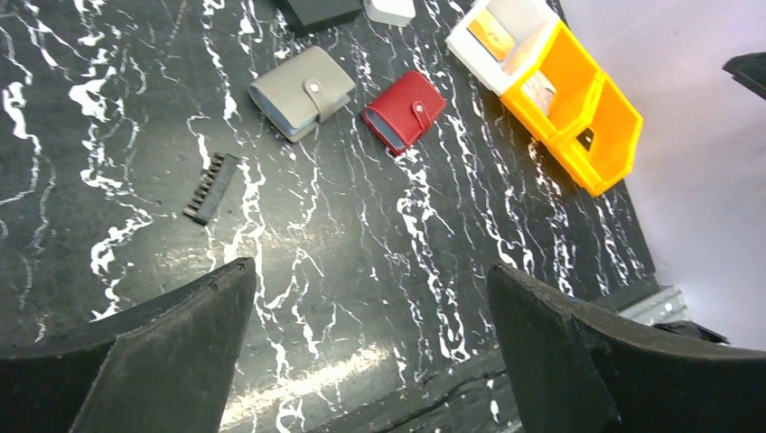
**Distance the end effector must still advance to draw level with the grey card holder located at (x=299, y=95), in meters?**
approx. 0.298 m

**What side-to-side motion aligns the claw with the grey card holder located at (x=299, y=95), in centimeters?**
left: 8.2 cm

